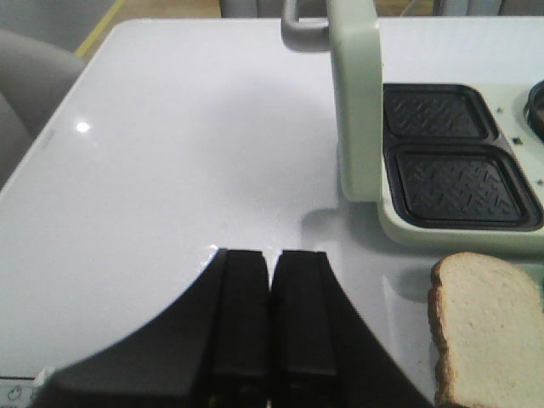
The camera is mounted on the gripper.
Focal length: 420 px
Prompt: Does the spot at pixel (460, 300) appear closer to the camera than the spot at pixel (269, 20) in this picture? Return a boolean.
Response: True

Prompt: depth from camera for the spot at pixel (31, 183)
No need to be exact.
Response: 523 millimetres.

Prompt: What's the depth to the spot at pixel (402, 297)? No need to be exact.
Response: 401 millimetres.

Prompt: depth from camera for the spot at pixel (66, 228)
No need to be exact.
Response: 471 millimetres.

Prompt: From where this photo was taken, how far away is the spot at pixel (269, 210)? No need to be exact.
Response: 482 millimetres.

